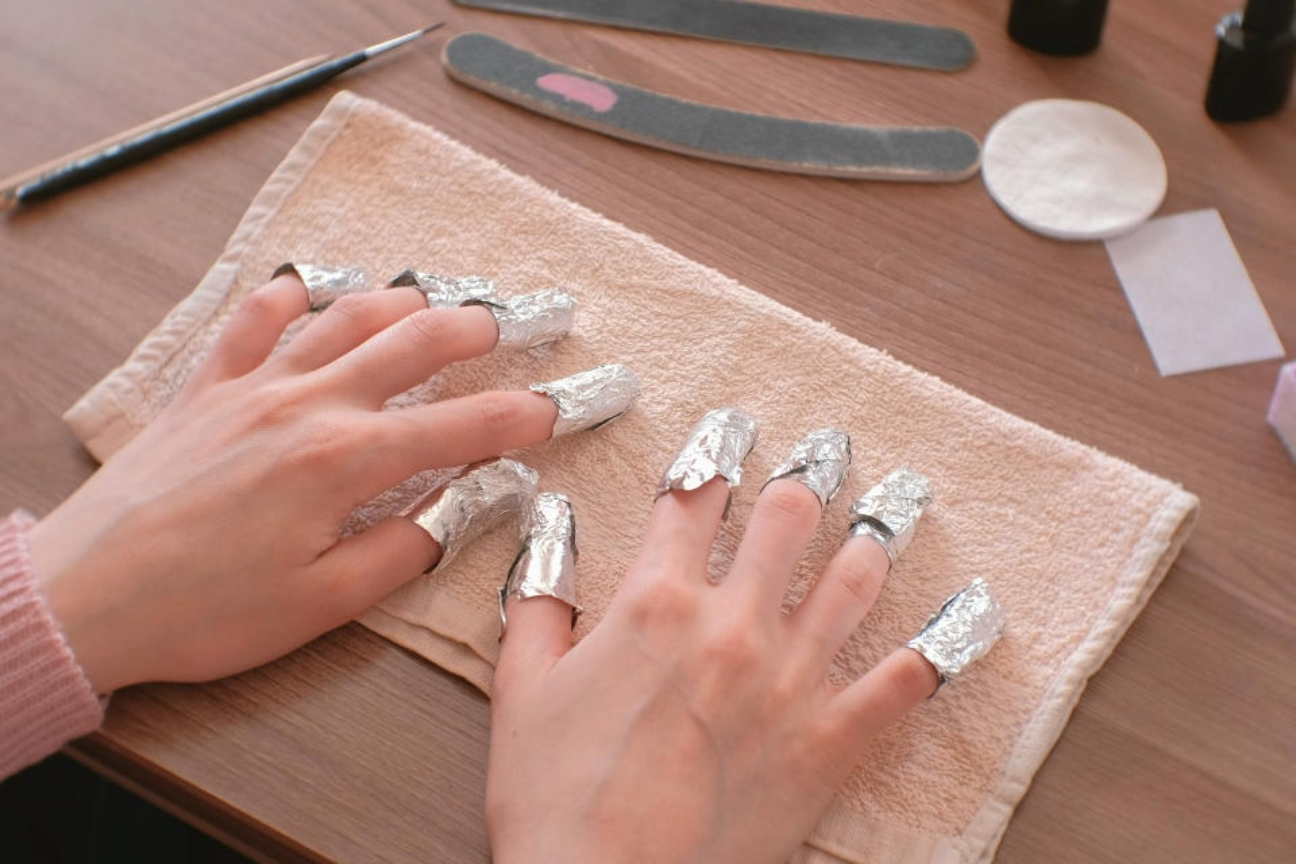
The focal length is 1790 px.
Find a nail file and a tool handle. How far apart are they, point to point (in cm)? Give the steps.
Nail file: at (709, 122), depth ≈ 57.6 cm
Tool handle: at (181, 130), depth ≈ 57.3 cm
Difference in the image plane ≈ 16.9 cm
Depth difference = 57.6 − 57.3 = 0.3 cm
Straight-line distance = √(difference in the image plane² + depth difference²) = √(16.9² + 0.3²) = 16.9 cm
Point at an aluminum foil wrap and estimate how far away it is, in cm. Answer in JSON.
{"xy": [473, 504], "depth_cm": 49.1}
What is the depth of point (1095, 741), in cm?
47.1
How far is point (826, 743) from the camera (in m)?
0.46
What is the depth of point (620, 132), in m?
0.57
